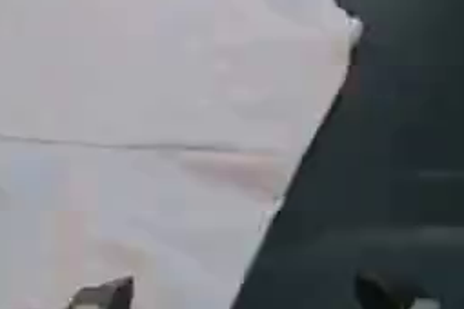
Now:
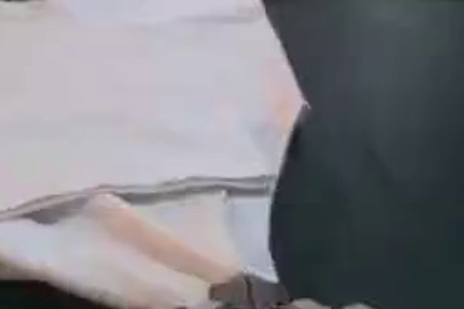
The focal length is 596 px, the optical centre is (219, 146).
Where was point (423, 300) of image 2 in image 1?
[391, 118]
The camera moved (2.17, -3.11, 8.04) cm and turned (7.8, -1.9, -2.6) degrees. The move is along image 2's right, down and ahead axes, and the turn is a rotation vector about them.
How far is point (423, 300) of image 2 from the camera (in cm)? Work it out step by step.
Match in image 1: (391, 118)
Lens distortion: small
With the camera's turn undone = (391, 118) rotated by (-7.8, 1.9, 2.6) degrees = (413, 208)
Disparity in y = 208 - 300 = -92 px
Pixels from centre = 208 - 146 = 62 px
Depth = (focal length × move down - pixels from centre × move ahead) / disparity = (596 × (-3.11) - 62 × 8.04) / (-92) = (-1853.56 - 498.48) / (-92) = -2352.04 / (-92) = 25.6 cm
